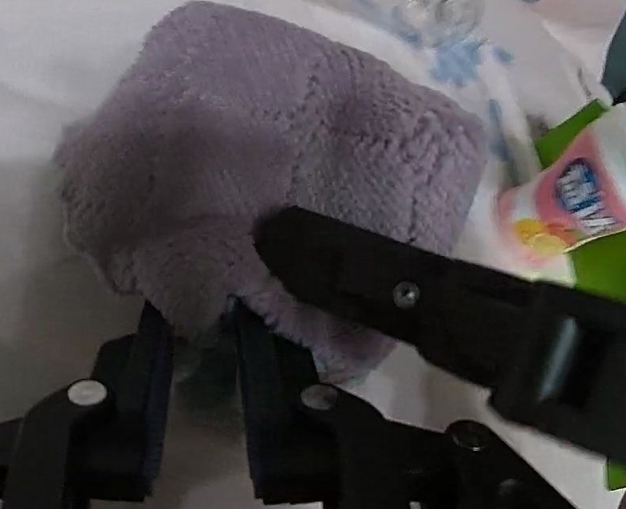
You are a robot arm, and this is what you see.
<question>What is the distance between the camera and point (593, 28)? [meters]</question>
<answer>0.651</answer>
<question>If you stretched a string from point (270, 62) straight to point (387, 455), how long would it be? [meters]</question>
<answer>0.088</answer>
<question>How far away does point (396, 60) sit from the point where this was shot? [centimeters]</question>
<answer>29.1</answer>
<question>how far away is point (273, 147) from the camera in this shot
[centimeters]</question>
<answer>10.6</answer>
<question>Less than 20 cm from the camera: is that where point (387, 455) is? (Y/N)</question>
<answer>Y</answer>
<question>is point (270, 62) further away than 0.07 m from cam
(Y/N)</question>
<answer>Y</answer>
